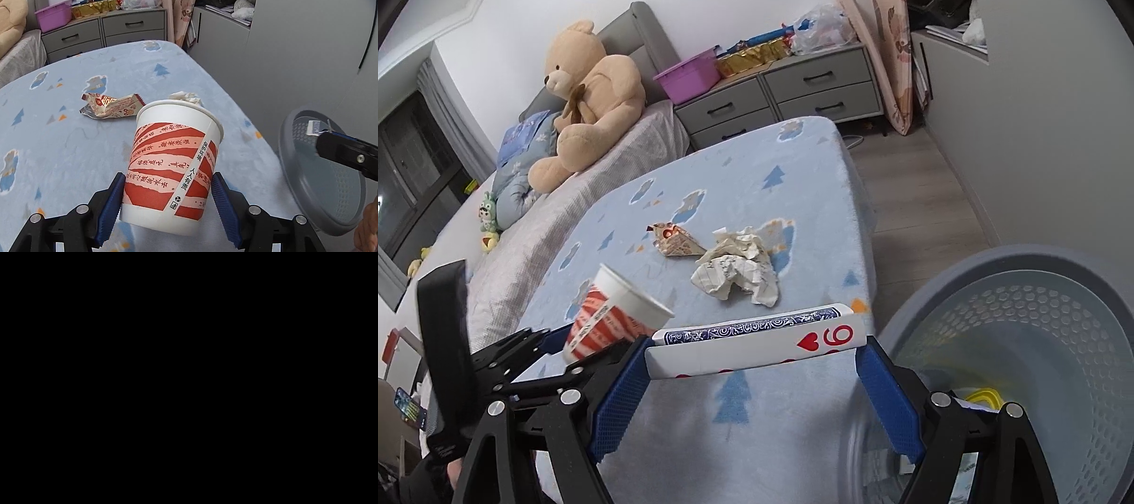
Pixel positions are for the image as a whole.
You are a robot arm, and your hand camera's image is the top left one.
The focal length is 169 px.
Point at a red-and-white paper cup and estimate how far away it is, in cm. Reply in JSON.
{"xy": [173, 165], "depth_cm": 9.3}
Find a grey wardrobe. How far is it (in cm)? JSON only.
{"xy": [291, 33], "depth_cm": 39.1}
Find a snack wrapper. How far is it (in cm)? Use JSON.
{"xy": [112, 107], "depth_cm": 24.1}
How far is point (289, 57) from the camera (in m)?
0.446
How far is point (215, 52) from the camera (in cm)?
93.0
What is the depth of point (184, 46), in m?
1.297
